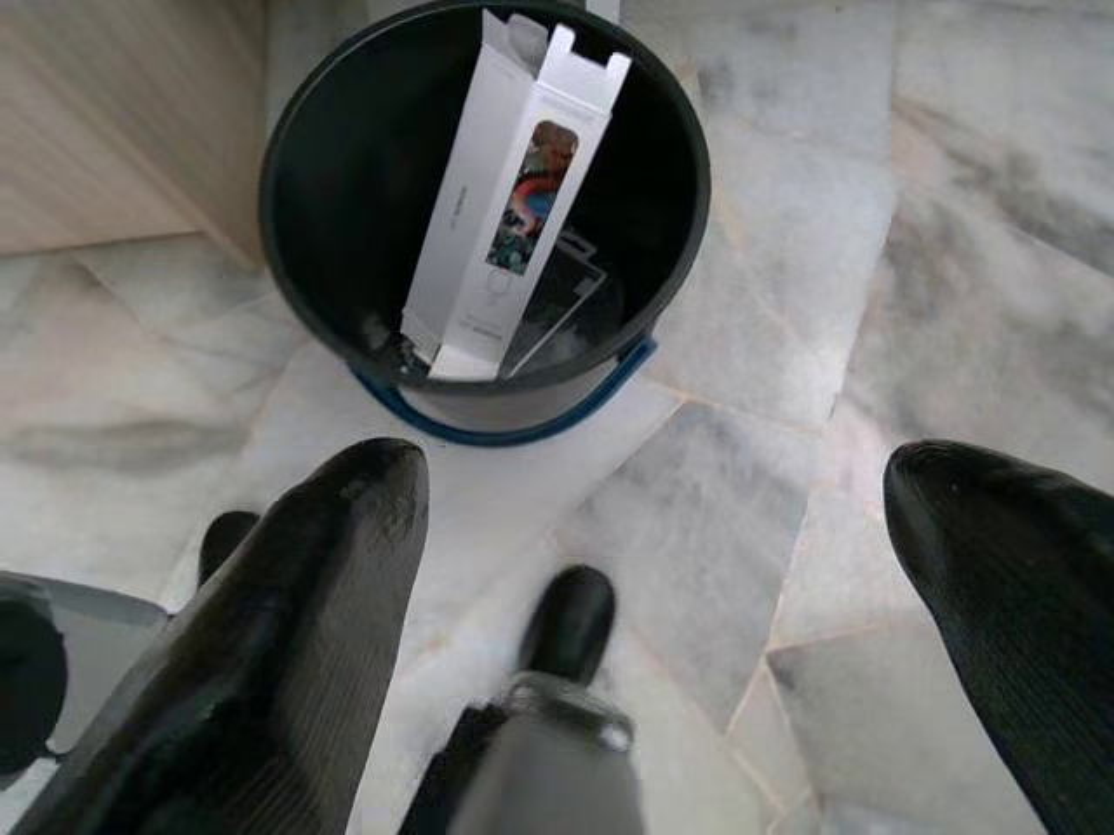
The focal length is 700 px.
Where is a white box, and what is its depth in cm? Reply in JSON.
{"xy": [535, 117], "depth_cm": 47.8}
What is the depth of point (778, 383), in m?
0.68
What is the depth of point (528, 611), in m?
0.64
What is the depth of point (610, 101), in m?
0.47
